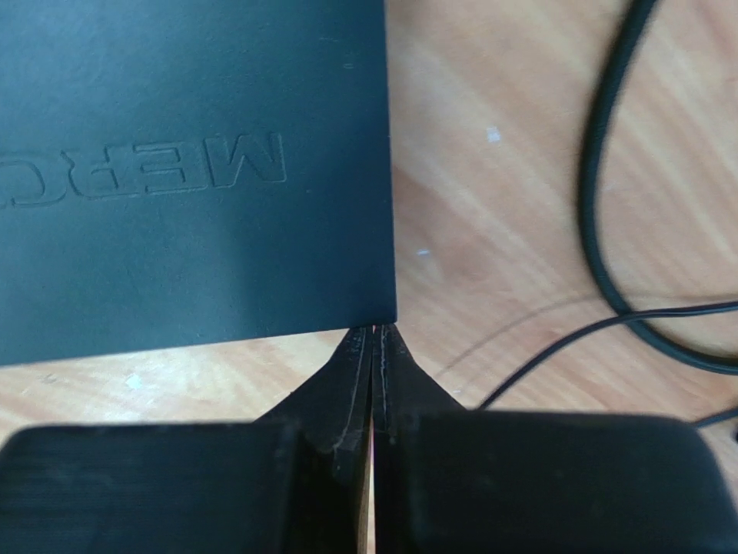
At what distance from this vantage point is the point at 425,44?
0.407 ft

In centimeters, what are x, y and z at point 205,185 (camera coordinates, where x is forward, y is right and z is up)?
(11.2, -3.7, 2.1)

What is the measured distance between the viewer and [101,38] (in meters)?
0.095

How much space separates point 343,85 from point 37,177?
0.068 m

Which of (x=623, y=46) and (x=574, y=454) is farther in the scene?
(x=623, y=46)

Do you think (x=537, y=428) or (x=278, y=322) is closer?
(x=537, y=428)

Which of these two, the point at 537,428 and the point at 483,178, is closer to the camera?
the point at 537,428

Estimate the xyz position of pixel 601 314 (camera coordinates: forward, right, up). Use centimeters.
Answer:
(17.5, 8.3, -1.3)

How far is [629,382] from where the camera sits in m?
0.196

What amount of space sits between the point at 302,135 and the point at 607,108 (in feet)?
0.281

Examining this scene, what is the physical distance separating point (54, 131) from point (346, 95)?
6.1 centimetres

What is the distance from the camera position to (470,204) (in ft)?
0.486

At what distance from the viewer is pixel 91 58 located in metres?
0.097

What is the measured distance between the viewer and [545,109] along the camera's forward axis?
136mm

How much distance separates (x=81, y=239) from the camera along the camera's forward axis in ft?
0.371

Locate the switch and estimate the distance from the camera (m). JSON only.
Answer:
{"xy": [118, 174], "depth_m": 0.107}

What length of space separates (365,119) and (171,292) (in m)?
0.063

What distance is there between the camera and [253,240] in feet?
0.393
